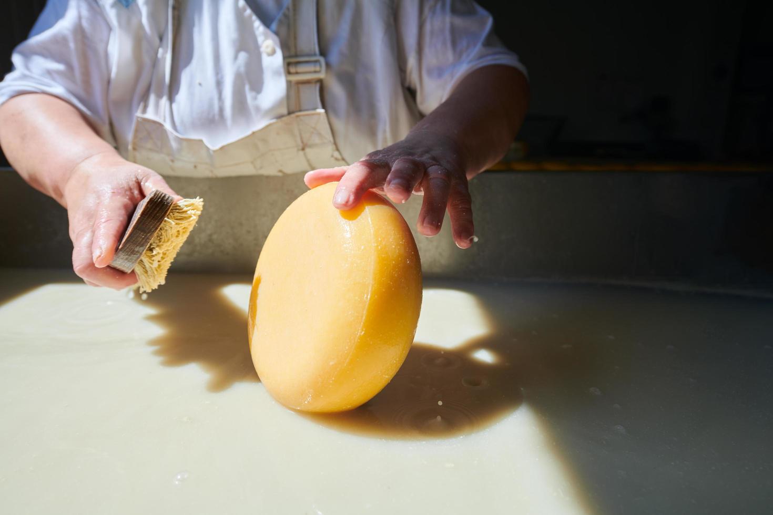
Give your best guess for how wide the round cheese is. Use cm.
22.7 centimetres
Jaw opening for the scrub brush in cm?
6.5 centimetres
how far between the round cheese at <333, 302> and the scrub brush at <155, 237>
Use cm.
25.9 centimetres
